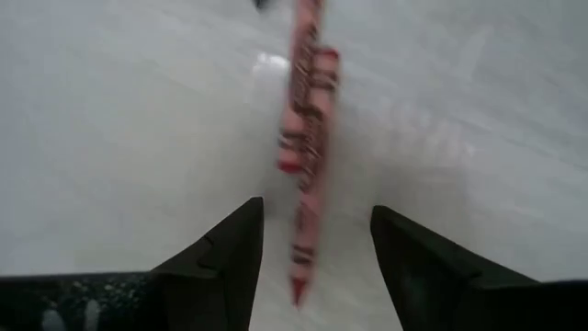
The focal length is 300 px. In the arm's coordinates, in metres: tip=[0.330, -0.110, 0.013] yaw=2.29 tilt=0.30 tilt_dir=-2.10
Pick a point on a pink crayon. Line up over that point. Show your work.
Pink crayon: pixel (325, 65)
Going straight down, the gripper lands at: (325, 216)
Error right in the picture ≈ 0.000 m
Error up in the picture ≈ 0.052 m
Picture right, in the arm's axes = (cos(yaw), sin(yaw)) = (cos(2.29), sin(2.29)) = (-0.659, 0.752)
Picture up, in the arm's axes = (-sin(yaw), cos(yaw)) = (-0.752, -0.659)
Move = error right · picture right + error up · picture up = 0.000 · (-0.659, 0.752) + 0.052 · (-0.752, -0.659) = (-0.039, -0.034) m
Target = tip + move = (0.330, -0.110) + (-0.039, -0.034) = (0.291, -0.144) m
Length of the move = √((-0.039)² + (-0.034)²) = 0.052 m
Already lined up (within 0.02 m)? 0.052 ≥ 0.02, so no
